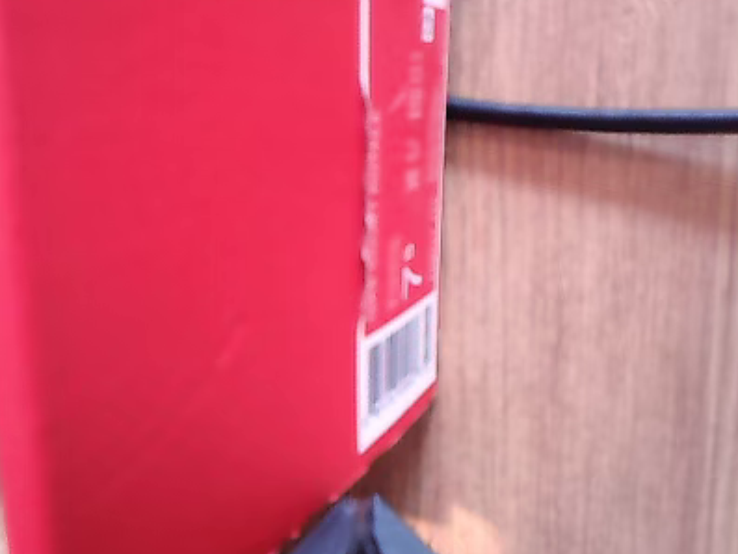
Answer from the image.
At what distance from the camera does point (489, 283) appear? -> That's 17.3 cm.
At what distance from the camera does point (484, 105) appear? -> That's 16.7 cm.
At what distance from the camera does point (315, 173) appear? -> That's 11.7 cm.
